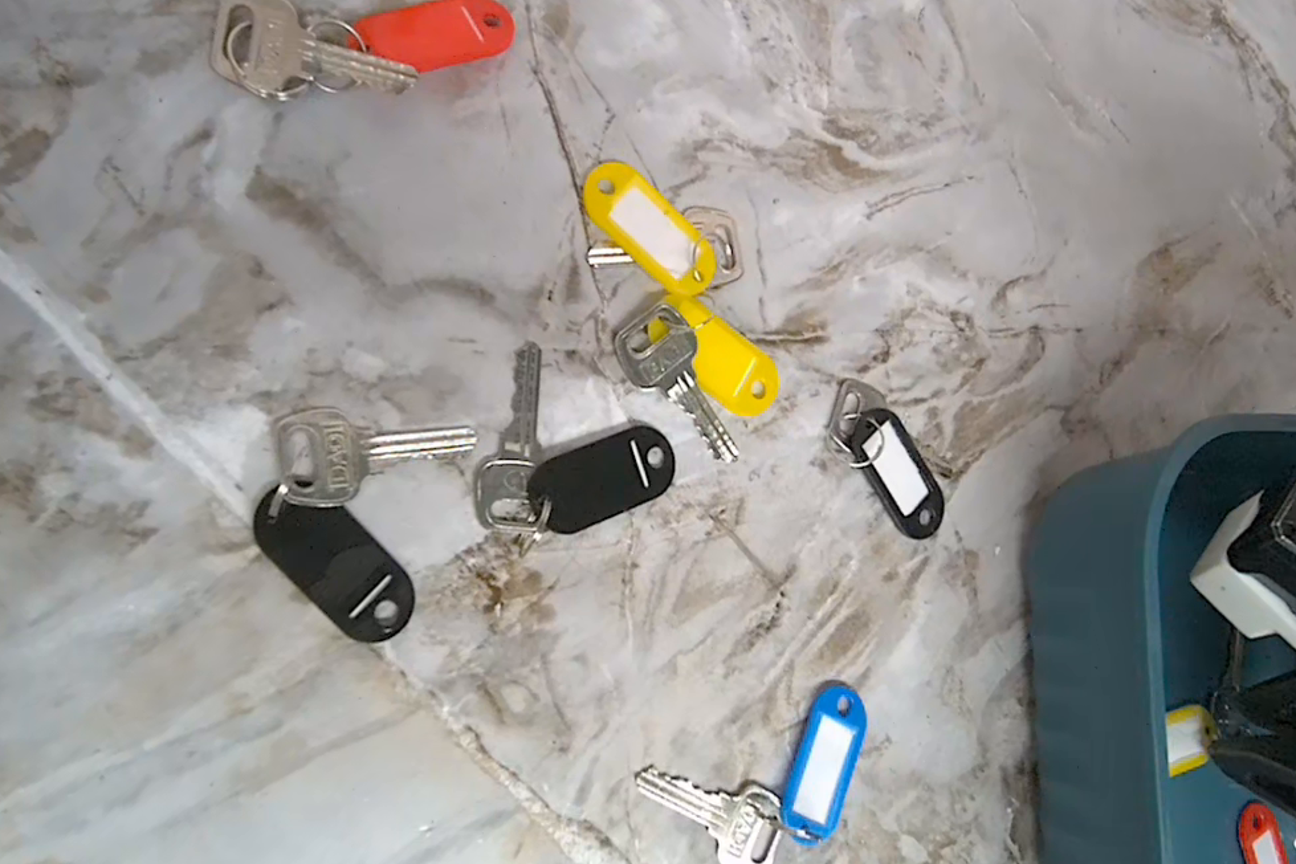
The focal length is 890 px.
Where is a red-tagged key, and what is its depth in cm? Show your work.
Location: (448, 31)
Edges: (368, 50), (511, 17)
Size in the image = √((511 − 368)² + (50 − 17)²) = 147 px
Actual size ≈ 4.3 cm
Depth = focal length × actual size ÷ size in the image = 890 × 4.3 ÷ 147 = 26.0 cm
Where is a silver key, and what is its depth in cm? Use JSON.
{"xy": [325, 451], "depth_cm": 24.0}
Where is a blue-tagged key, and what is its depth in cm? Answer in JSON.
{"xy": [836, 726], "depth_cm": 29.3}
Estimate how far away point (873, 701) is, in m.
0.303
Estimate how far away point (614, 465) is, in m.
0.270
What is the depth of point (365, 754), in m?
0.240
